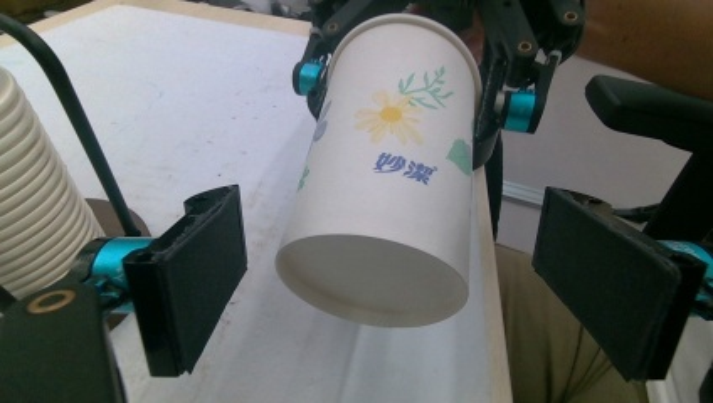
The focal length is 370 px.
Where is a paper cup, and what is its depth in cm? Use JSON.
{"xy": [372, 259], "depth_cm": 9.9}
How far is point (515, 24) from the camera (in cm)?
15.1
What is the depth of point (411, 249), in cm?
9.3
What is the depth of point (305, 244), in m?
0.100
